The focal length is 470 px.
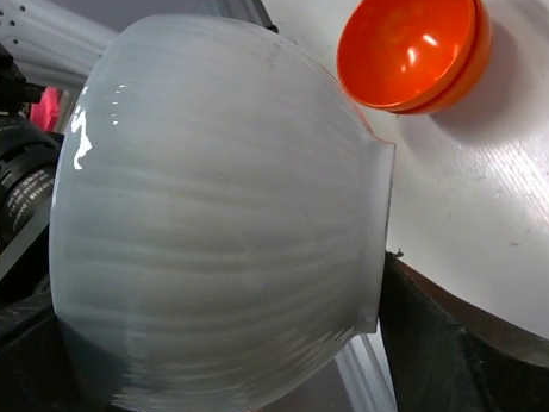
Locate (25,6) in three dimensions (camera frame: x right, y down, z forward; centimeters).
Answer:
(-24.3, -19.5, 45.0)

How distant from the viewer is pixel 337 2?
52.8 centimetres

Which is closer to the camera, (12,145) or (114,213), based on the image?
(114,213)

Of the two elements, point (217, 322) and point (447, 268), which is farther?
point (447, 268)

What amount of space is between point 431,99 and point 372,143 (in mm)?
256

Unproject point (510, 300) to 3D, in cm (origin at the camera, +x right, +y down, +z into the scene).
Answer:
(17.5, 7.0, 34.8)

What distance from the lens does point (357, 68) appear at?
400mm

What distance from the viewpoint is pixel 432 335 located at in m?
0.093

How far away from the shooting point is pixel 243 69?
0.098 metres

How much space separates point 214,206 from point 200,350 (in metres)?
0.029

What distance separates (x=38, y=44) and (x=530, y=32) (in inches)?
17.46

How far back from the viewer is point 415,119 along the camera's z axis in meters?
0.430

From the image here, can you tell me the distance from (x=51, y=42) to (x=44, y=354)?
0.457 meters

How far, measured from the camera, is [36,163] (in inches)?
8.91

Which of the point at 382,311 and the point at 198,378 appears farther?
the point at 382,311

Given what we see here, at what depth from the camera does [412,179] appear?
1.399 feet

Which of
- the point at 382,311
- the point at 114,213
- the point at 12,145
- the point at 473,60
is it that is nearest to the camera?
the point at 114,213

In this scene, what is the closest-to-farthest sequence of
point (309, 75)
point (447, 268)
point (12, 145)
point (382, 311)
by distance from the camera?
1. point (309, 75)
2. point (382, 311)
3. point (12, 145)
4. point (447, 268)

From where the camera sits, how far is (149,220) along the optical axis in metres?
0.087

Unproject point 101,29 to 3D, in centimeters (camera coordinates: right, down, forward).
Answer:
(-18.0, -18.5, 48.3)

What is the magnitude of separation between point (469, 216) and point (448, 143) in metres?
0.066

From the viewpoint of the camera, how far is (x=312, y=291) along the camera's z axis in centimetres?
10.0

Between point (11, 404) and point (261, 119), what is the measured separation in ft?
0.223
